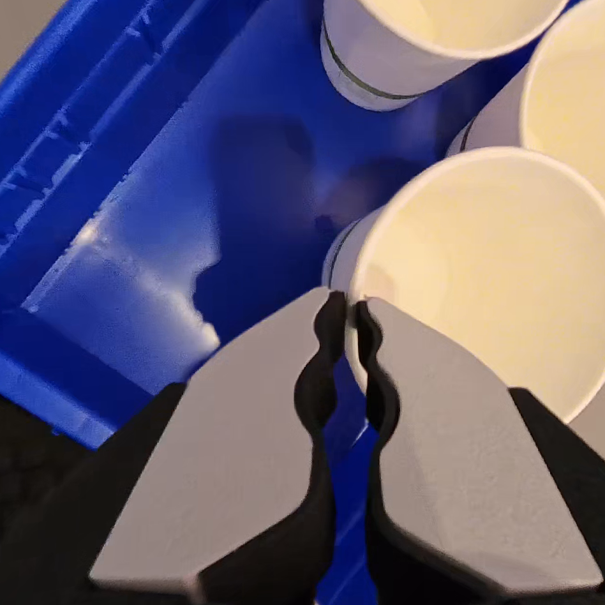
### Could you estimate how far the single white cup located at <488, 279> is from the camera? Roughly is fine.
17 cm

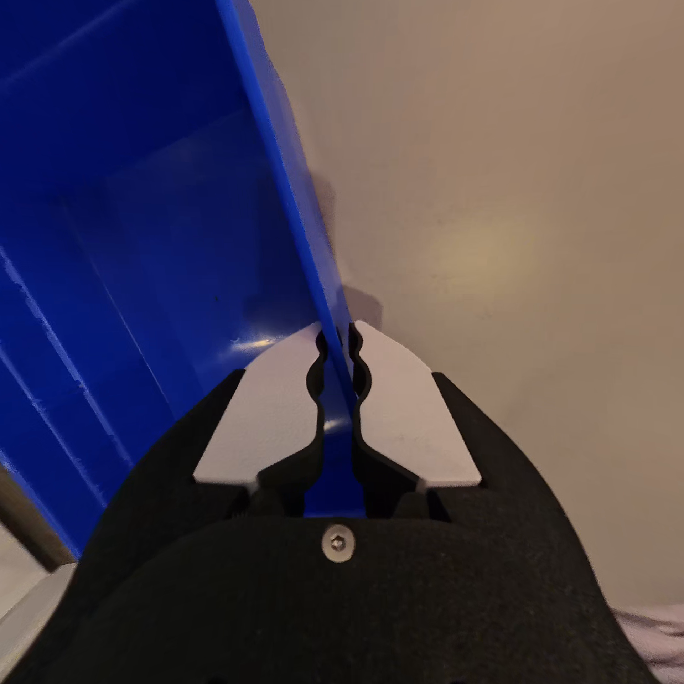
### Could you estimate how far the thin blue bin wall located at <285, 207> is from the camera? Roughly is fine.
10 cm

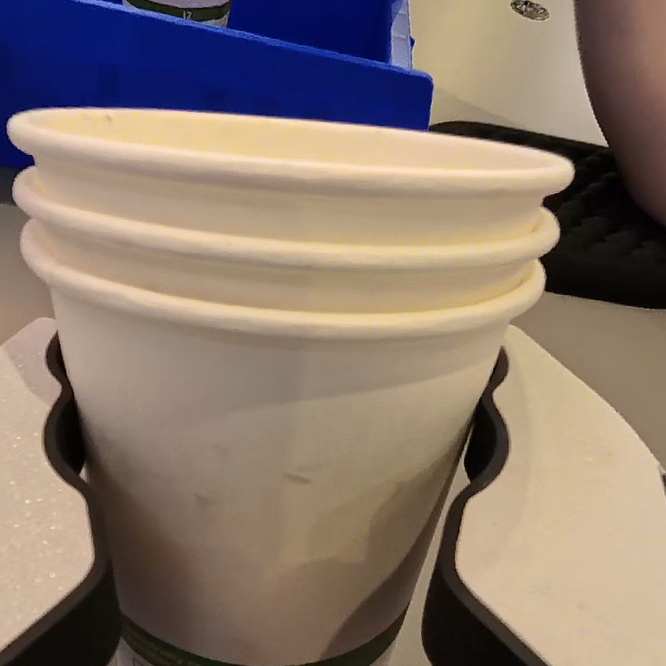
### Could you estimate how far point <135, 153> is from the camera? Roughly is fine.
7 cm

